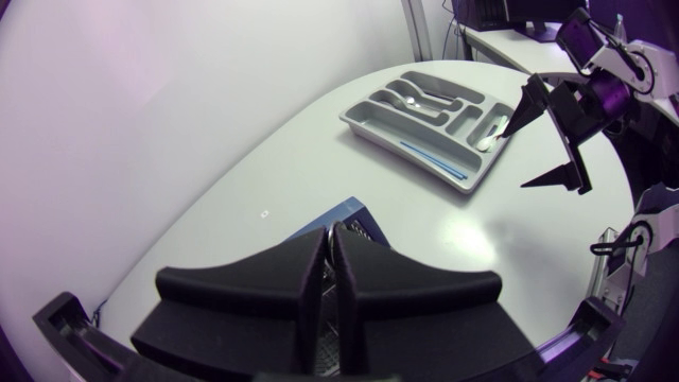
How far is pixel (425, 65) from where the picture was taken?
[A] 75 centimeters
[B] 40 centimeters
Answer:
A
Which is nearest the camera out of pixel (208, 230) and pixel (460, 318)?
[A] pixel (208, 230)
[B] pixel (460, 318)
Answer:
B
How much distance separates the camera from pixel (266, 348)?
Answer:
3 centimeters
